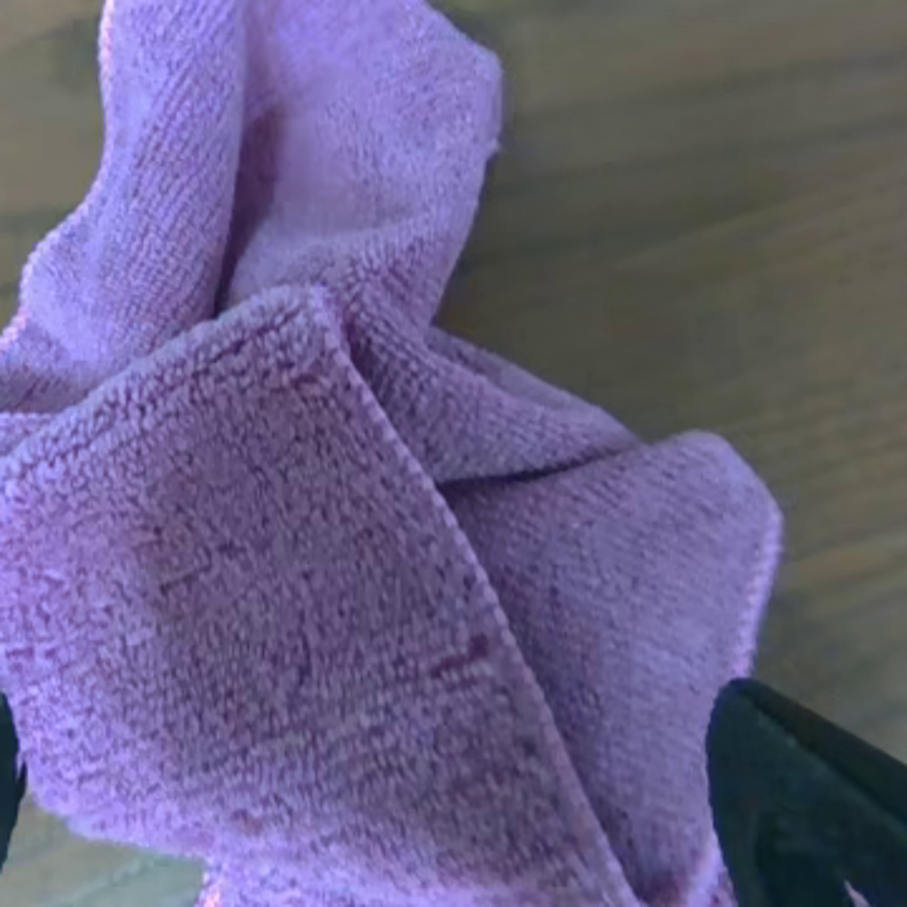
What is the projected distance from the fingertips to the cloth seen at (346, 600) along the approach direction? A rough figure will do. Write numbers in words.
Fifteen millimetres.
